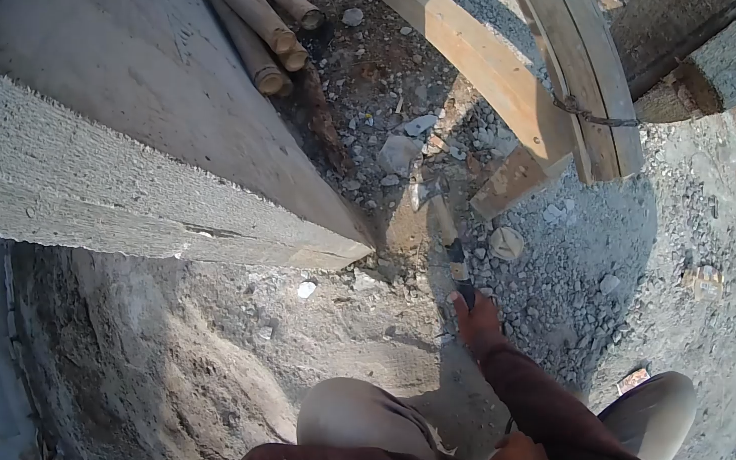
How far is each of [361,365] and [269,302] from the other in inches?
9.43

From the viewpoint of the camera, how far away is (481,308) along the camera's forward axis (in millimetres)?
520

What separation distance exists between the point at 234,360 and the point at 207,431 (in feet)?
1.004

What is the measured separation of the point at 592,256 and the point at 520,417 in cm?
44.3

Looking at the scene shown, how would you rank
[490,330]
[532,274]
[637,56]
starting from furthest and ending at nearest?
1. [532,274]
2. [490,330]
3. [637,56]

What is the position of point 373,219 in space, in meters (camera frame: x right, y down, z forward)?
(0.012, -0.023, 0.678)

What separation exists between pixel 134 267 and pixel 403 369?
77.8 centimetres

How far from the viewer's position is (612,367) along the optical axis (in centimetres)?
52.4

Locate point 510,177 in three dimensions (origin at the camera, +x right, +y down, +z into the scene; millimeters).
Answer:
(193, -74, 390)

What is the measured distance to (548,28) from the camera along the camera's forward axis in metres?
0.144

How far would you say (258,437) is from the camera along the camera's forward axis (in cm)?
63.0

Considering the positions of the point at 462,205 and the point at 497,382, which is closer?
the point at 497,382

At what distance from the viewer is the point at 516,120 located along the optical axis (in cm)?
28.7

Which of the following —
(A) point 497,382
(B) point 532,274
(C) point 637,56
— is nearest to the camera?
(C) point 637,56

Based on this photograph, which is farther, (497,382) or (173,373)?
(173,373)

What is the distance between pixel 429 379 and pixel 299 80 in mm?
773

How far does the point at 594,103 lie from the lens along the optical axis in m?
0.149

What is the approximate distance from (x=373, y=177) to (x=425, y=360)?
409 mm

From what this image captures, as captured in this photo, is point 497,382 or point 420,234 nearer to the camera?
point 497,382

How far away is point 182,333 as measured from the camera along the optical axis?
65.0 centimetres

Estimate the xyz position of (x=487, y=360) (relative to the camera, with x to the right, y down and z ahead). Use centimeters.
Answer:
(19.3, 21.3, 45.0)

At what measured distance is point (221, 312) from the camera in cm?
63.2

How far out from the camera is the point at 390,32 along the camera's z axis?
0.661 m
